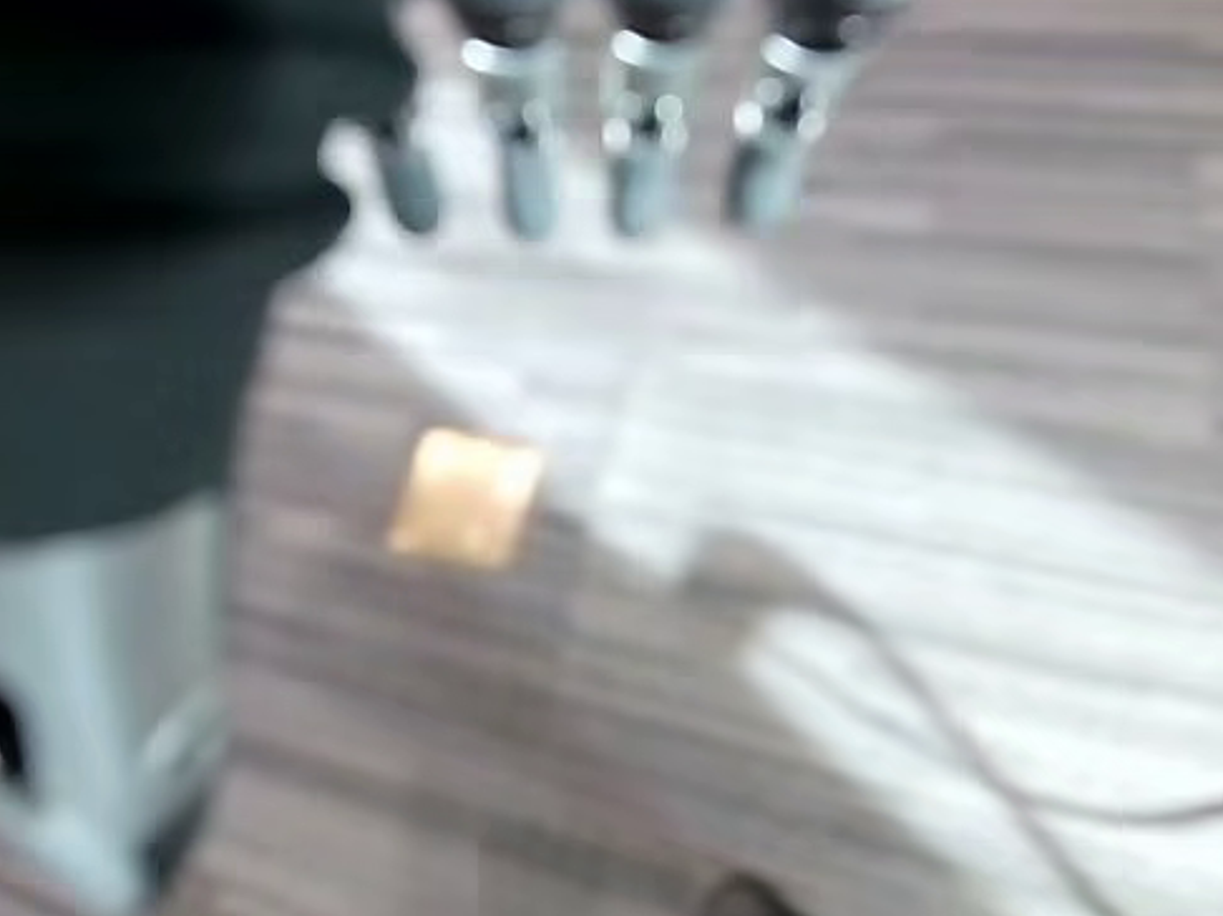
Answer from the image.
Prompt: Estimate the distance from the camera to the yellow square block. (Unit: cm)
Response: 51.9 centimetres

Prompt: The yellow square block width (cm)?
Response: 8.7 centimetres

